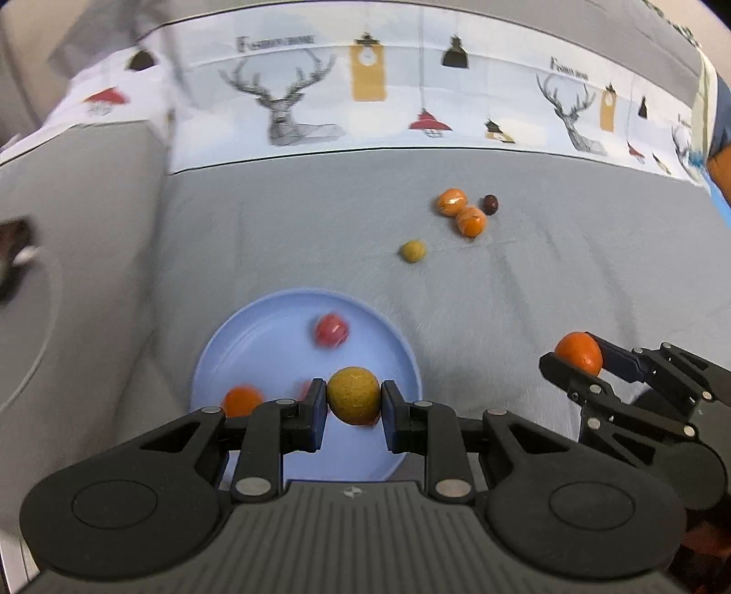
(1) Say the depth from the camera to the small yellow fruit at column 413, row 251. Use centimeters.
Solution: 37.4 cm.
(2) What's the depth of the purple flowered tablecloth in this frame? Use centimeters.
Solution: No purple flowered tablecloth visible.
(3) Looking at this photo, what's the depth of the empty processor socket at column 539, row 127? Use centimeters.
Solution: No empty processor socket visible.
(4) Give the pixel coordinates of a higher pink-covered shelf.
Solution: No higher pink-covered shelf visible.
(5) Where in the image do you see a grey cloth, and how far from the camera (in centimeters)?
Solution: column 526, row 283, 37.5 cm
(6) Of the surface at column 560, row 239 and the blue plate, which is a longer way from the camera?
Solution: The surface at column 560, row 239.
